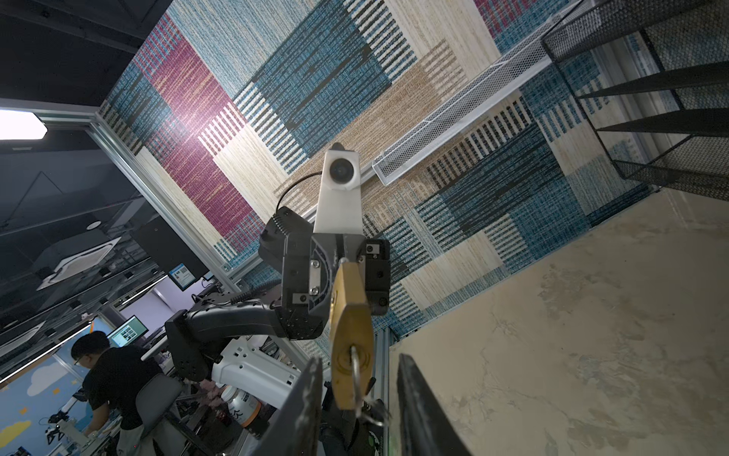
Judging by eye, the spot at (586, 340) is 15.6 inches from the camera.
Judging by eye, the spot at (239, 299) is 15.0 inches from the camera.
Judging by eye, the spot at (368, 40) is 21.9 inches from the camera.
Judging by eye, the spot at (493, 148) is 23.5 inches from the camera.
Judging by eye, the spot at (281, 189) is 26.6 inches from the camera.
Judging by eye, the spot at (472, 19) is 20.8 inches from the camera.
The spot at (295, 391) sits 2.9 inches from the camera.
